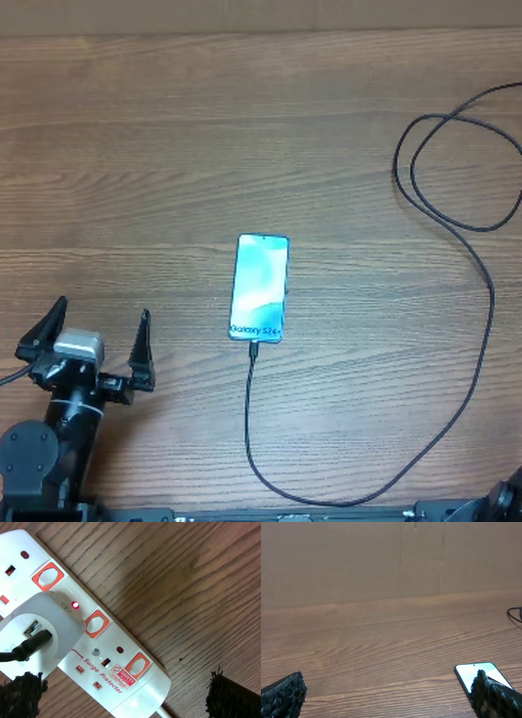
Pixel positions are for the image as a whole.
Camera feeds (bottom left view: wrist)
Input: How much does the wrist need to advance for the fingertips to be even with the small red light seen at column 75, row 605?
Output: ~2.6 in
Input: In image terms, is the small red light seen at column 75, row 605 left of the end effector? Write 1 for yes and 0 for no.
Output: 1
